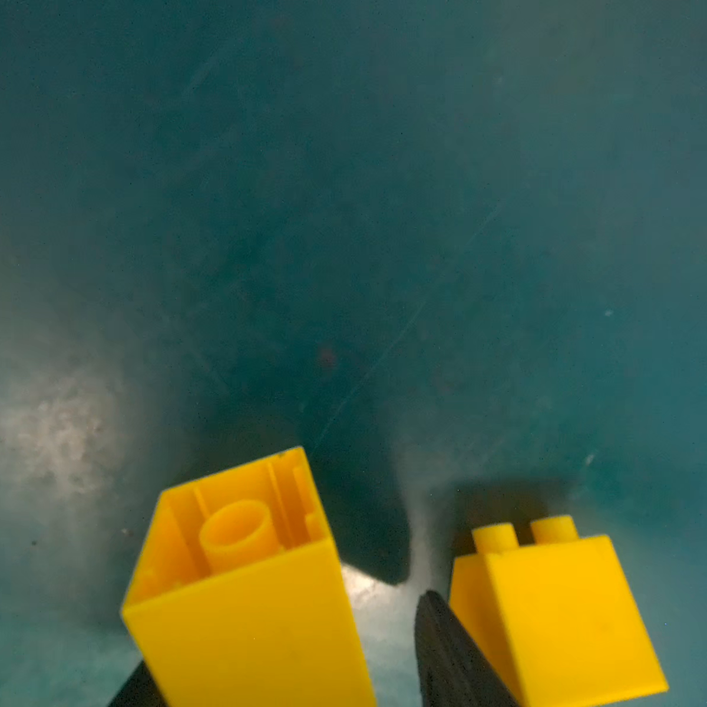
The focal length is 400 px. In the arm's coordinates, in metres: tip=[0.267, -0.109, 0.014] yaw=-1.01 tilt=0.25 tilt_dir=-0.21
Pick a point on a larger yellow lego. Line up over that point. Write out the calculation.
Larger yellow lego: at (220, 629)
Going straight down, the gripper lands at: (306, 583)
Error right in the image ≈ -0.018 m
Error up in the image ≈ 0.023 m, ignoring height (the point only appears below the landing spot because of the viewpoint)
Image right, in the arm's axes = (cos(yaw), sin(yaw)) = (cos(-1.01), sin(-1.01)) = (0.532, -0.847)
Image up, in the arm's axes = (-sin(yaw), cos(yaw)) = (0.847, 0.532)
Move = error right × image right + error up × image up = -0.018 × (0.532, -0.847) + 0.023 × (0.847, 0.532) = (0.010, 0.027) m
Target = tip + move = (0.267, -0.109) + (0.010, 0.027) = (0.277, -0.082) m
Distance to move = √(0.010² + 0.027²) = 0.029 m
Lined up already (within 0.02 m)? 0.029 ≥ 0.02, so no
